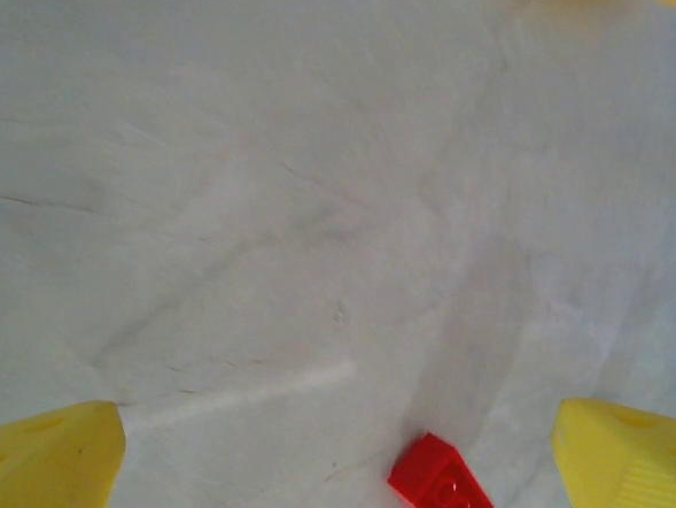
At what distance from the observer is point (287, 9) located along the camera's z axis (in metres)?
0.173

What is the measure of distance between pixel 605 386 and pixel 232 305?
0.275 meters

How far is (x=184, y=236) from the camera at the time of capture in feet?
0.524

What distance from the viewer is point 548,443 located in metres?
0.282

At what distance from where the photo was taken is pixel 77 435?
78 mm

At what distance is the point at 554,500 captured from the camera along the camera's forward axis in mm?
290

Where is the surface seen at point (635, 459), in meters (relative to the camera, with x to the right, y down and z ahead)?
(0.046, 0.032, 0.069)

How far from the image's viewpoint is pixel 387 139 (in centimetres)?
20.2

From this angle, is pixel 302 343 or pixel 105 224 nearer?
pixel 105 224

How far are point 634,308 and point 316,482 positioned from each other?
263 mm

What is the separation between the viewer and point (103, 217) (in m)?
0.146

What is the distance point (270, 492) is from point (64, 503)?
12.6cm

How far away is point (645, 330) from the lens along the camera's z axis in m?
0.334

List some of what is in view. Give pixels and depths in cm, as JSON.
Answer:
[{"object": "red lego", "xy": [440, 483], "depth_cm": 20.5}]

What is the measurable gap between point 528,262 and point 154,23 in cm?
21.9

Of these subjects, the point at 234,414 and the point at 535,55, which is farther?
the point at 535,55

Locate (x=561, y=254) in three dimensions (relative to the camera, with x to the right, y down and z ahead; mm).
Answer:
(136, 0, 274)

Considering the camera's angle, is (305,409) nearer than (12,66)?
No
